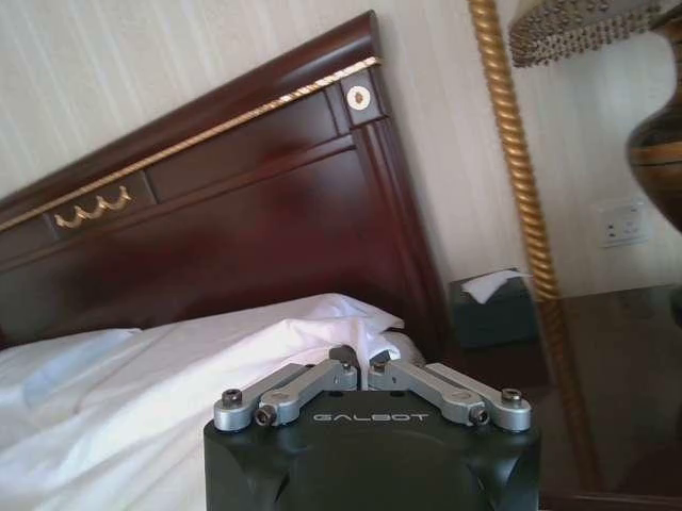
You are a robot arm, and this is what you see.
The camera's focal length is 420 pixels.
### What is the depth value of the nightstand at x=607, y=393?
55.7 cm.

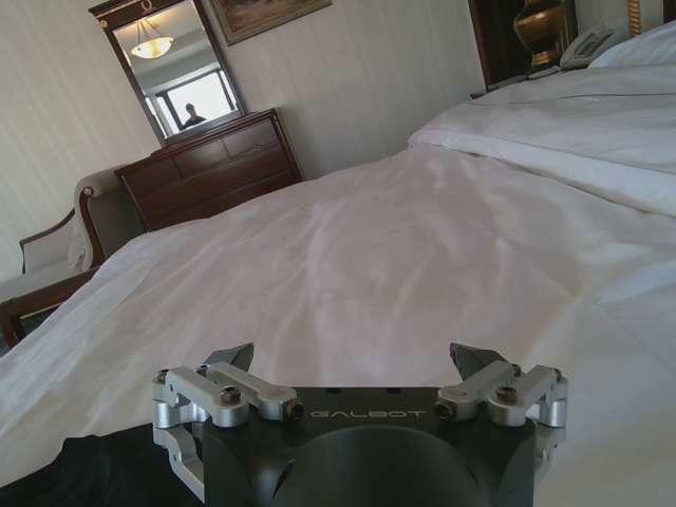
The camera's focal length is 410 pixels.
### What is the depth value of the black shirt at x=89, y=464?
37.4 cm.

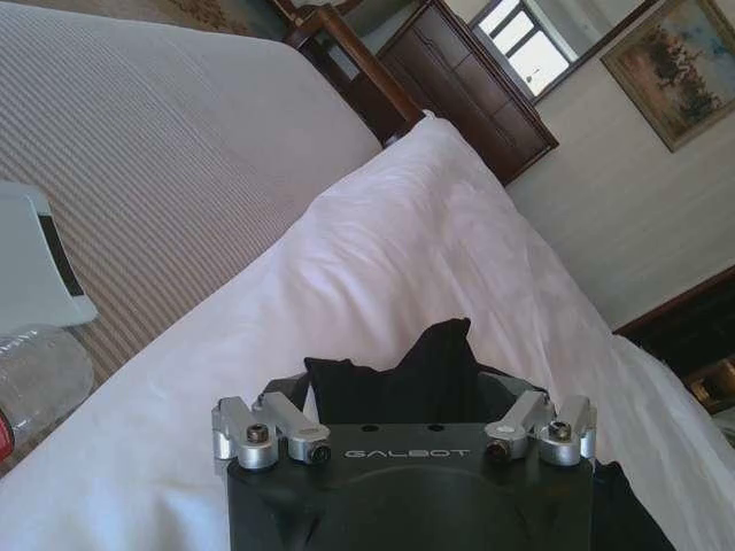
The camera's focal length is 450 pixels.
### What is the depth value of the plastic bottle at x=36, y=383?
26.7 cm.

